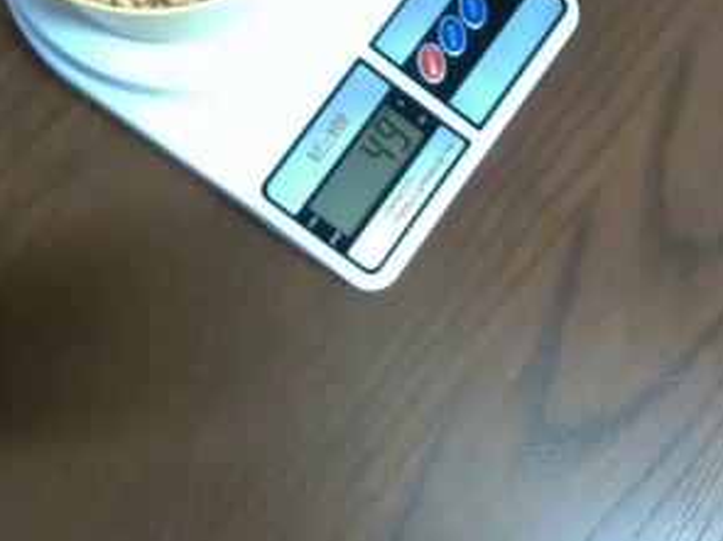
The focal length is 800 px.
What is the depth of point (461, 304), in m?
0.32
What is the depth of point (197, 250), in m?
0.32
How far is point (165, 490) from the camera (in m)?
0.31
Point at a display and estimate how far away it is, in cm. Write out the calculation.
Position in the image: (386, 148)
Edges: (329, 221), (406, 119)
Size in pixels = √((406 - 329)² + (221 - 119)²) = 128 px
True size ≈ 5.1 cm
Distance from the camera = focal length · true size / size in pixels = 800 · 5.1 / 128 = 31.9 cm
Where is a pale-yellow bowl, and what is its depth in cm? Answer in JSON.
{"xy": [153, 28], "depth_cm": 26.7}
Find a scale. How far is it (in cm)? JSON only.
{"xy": [336, 106], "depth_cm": 31.0}
